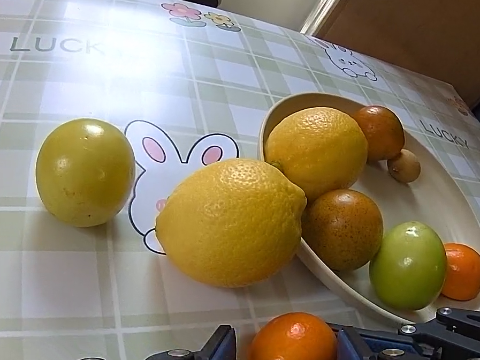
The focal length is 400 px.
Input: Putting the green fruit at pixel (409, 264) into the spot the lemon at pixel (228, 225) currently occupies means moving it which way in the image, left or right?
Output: left
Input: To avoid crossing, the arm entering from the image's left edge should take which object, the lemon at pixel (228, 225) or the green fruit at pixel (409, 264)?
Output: the lemon
